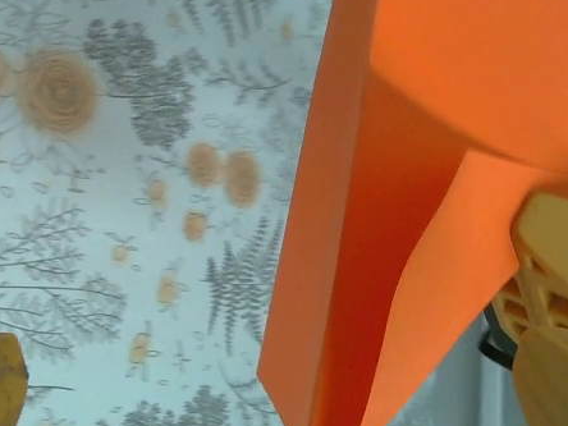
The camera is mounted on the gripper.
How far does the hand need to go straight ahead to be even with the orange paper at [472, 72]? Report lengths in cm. approx. 7 cm
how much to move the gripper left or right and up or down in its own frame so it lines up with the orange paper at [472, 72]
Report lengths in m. right by 0.06 m, up by 0.04 m
